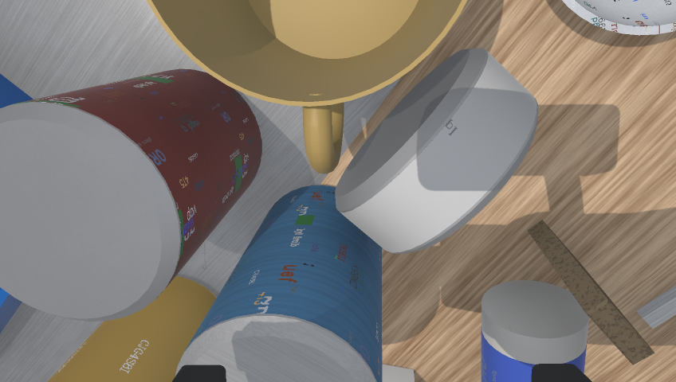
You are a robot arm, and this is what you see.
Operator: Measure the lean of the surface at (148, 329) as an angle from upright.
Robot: Roughly 0°.
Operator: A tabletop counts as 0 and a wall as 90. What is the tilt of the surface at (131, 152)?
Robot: Roughly 45°.
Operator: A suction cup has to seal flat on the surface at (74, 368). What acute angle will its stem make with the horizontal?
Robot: Roughly 0°.
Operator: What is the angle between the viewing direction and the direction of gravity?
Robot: Roughly 21°.
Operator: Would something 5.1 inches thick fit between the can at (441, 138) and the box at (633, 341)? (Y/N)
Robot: N.
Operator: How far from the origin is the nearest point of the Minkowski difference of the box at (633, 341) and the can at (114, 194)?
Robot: Roughly 5.7 inches.
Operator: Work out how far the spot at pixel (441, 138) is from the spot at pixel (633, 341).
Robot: Roughly 4.4 inches.
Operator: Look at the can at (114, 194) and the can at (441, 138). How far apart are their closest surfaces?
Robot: Roughly 1.7 inches.
